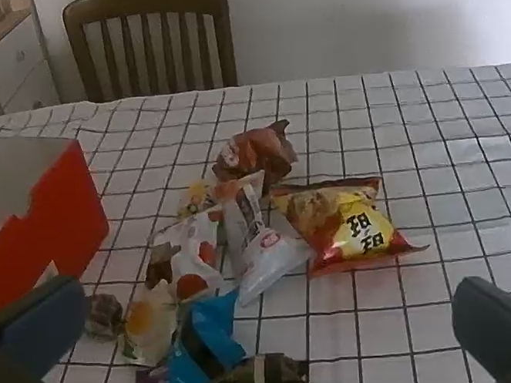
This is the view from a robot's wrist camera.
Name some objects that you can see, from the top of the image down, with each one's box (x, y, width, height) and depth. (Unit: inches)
- white plastic snack bag: [214, 171, 94, 136], 17.7 in
- yellow red snack bag: [271, 176, 153, 100], 16.9 in

